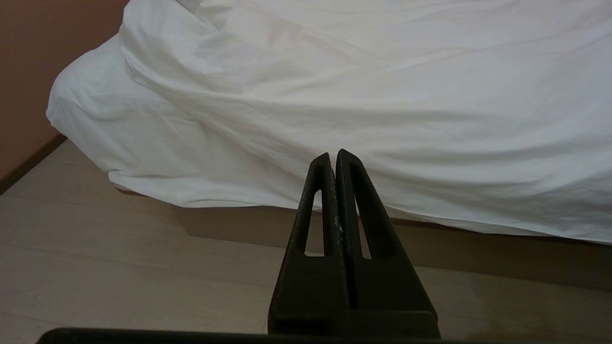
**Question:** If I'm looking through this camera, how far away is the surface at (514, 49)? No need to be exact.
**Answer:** Around 474 mm

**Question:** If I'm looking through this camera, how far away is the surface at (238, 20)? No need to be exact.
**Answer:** Around 514 mm

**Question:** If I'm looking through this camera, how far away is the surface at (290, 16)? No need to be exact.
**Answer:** Around 623 mm

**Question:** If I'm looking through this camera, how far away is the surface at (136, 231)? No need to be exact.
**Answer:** Around 1070 mm

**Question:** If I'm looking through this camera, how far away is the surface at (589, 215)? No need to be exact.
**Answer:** Around 456 mm

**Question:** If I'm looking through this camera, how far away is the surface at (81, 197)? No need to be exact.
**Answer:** Around 1204 mm

